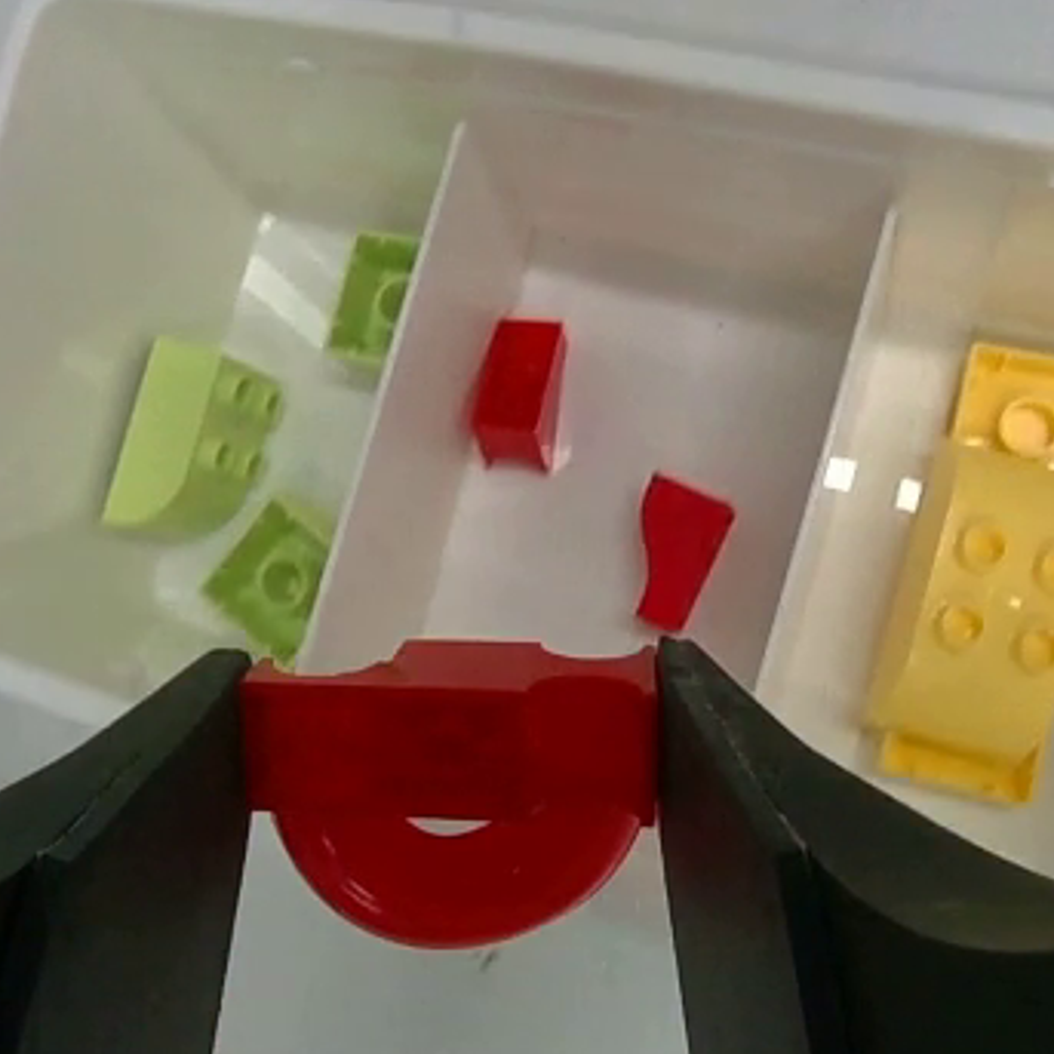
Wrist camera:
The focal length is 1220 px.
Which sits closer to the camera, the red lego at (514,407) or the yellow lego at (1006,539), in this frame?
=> yellow lego
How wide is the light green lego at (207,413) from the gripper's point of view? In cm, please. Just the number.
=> 3.5
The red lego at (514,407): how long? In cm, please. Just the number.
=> 3.3
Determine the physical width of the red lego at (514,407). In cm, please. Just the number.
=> 2.0
